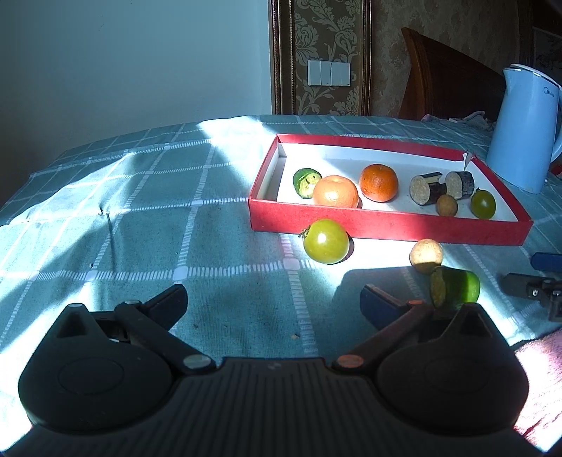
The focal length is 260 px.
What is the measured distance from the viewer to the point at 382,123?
56.3 centimetres

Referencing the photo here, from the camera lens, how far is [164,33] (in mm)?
585

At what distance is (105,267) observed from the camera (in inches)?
7.81

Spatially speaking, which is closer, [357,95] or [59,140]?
[59,140]

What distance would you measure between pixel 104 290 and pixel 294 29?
0.84m

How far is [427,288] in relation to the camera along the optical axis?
0.17m

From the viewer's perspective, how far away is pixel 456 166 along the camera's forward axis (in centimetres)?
33.7

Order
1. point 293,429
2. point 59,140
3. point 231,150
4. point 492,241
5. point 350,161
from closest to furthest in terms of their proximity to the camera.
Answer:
point 293,429, point 492,241, point 350,161, point 231,150, point 59,140

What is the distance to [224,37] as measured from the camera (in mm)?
648

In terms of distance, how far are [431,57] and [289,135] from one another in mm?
1044

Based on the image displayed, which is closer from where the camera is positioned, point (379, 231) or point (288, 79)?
point (379, 231)

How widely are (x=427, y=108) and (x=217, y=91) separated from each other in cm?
85.1

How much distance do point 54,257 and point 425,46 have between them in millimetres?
1374

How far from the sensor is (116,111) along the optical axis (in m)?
0.66

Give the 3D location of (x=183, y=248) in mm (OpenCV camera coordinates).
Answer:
(-79, 23, 221)

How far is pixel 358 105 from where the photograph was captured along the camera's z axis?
2.927ft

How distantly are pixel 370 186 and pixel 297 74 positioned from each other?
2.167 feet

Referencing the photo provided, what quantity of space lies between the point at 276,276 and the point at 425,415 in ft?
0.53

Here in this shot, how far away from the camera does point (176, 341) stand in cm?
6.9

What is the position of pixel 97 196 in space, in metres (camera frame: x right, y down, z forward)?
(-0.248, -0.036, 0.307)

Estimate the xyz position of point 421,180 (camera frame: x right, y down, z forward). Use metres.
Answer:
(0.163, -0.046, 0.254)

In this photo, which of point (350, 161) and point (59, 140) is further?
point (59, 140)

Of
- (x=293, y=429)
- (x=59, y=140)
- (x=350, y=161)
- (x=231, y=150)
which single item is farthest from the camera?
(x=59, y=140)
